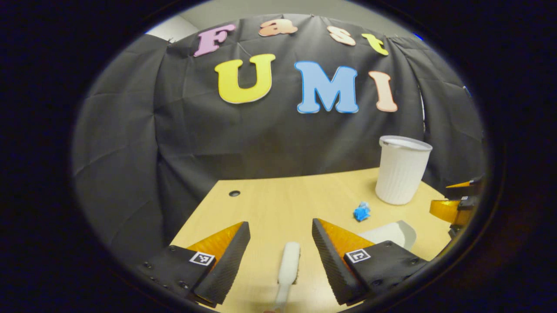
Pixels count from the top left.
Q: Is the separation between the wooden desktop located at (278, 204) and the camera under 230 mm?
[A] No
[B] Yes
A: [A] No
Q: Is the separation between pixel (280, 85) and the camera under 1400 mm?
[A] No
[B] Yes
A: [B] Yes
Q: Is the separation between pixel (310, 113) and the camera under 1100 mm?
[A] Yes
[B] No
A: [A] Yes
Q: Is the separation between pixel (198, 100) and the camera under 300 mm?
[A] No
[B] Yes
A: [A] No
